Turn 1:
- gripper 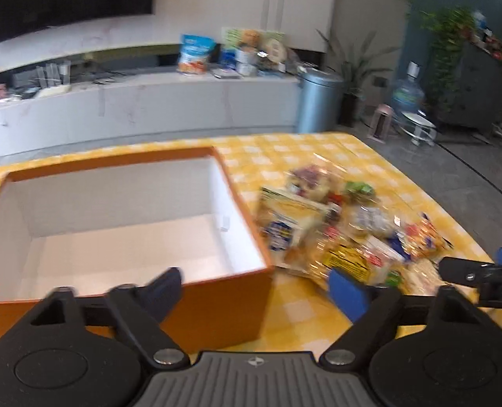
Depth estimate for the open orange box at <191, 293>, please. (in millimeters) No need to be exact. Roughly 208 millimeters.
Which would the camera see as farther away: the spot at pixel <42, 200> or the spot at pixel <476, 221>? The spot at pixel <476, 221> is more distant.
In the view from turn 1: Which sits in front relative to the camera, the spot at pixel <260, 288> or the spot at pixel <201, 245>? Closer: the spot at pixel <260, 288>
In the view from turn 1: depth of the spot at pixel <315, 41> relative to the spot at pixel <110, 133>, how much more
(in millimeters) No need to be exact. It's 324 millimeters deeper.
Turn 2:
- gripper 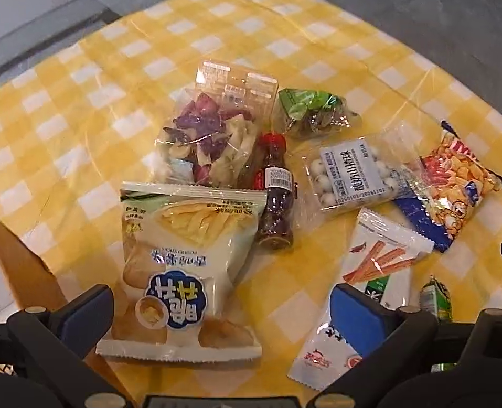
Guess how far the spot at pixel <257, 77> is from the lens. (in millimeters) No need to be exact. Around 302 millimeters.
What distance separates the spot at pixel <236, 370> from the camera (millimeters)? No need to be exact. 237 millimeters, roughly.
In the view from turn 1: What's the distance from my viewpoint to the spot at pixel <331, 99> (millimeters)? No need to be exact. Around 1546 millimeters.
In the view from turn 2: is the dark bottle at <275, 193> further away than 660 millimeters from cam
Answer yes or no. no
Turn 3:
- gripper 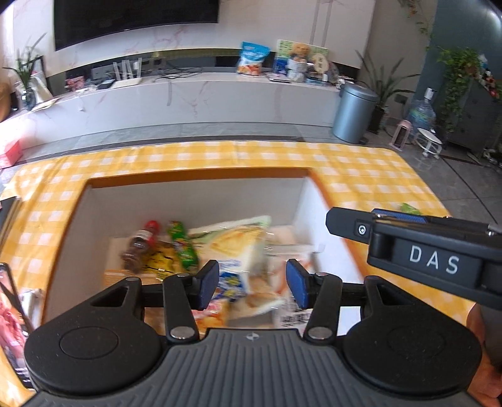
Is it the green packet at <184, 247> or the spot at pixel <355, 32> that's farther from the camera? It would be the spot at pixel <355, 32>.
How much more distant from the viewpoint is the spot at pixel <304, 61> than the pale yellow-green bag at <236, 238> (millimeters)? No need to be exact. Just about 1082 millimeters.
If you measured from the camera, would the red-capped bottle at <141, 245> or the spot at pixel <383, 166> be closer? The red-capped bottle at <141, 245> sits closer.
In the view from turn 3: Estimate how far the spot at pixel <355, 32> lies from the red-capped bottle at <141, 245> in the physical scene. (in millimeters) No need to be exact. Approximately 1978 millimeters.
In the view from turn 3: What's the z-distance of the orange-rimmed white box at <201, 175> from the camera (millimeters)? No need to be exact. Close to 274 millimeters.
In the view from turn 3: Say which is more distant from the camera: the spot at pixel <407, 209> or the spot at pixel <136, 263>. The spot at pixel <407, 209> lies farther out.
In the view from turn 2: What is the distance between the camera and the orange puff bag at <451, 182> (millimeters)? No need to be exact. Close to 282 millimeters.
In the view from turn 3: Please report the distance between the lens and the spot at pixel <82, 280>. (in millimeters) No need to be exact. Its depth is about 209 millimeters.
